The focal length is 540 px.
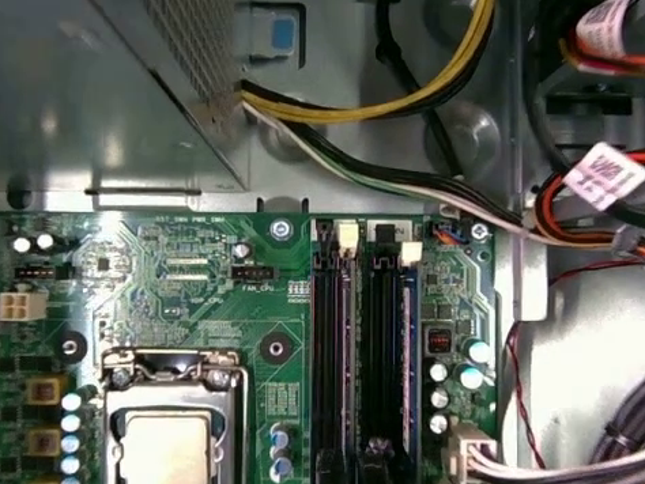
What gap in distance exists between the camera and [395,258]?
18.8 cm

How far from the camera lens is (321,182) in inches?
8.26

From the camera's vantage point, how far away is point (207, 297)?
0.197m

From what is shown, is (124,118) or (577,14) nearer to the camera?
(124,118)

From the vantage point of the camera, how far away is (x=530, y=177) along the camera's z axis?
208mm

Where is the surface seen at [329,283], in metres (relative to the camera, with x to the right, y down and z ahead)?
(0.003, 0.015, 0.192)

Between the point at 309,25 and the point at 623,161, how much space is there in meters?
0.137

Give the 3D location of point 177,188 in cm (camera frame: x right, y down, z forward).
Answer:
(-5.3, -2.0, 19.8)

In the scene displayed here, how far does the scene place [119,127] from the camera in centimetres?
11.7

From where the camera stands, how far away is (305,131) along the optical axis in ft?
0.623

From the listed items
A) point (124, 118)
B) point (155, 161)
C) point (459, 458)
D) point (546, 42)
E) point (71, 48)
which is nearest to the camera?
point (71, 48)

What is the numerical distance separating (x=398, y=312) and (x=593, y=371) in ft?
0.303

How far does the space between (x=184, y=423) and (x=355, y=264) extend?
8.3cm

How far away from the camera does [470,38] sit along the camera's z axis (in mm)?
150

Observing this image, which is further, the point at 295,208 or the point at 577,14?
the point at 295,208

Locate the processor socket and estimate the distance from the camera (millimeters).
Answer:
[170,452], 187 millimeters

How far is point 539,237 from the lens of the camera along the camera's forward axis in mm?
188
